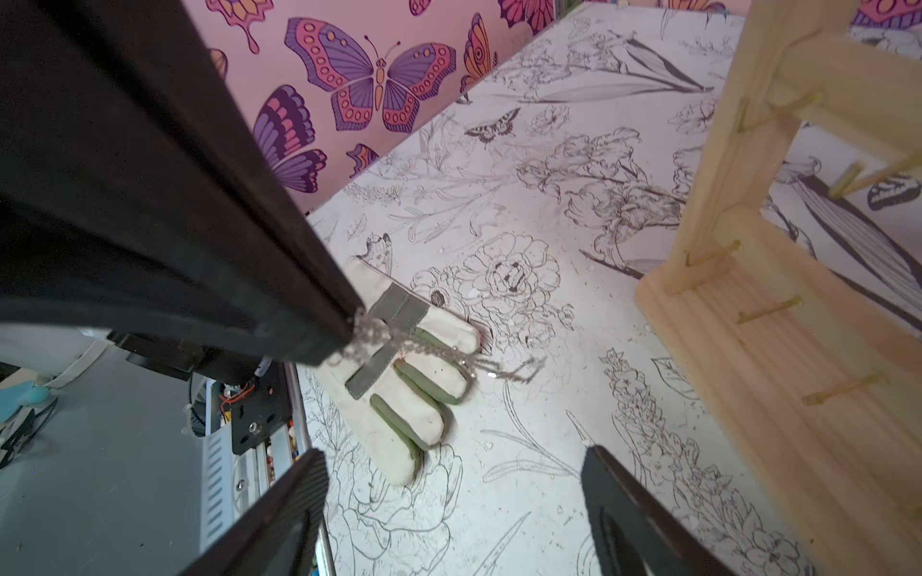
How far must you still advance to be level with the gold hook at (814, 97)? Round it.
Roughly 8 centimetres.

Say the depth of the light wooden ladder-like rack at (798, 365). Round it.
Roughly 21 centimetres.

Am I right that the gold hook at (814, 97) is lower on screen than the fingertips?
No.

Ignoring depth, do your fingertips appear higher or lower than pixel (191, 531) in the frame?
Higher.

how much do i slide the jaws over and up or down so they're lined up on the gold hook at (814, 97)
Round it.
Right 14 centimetres, up 9 centimetres.

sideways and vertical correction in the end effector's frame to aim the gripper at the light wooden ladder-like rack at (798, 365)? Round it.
Right 22 centimetres, down 5 centimetres.

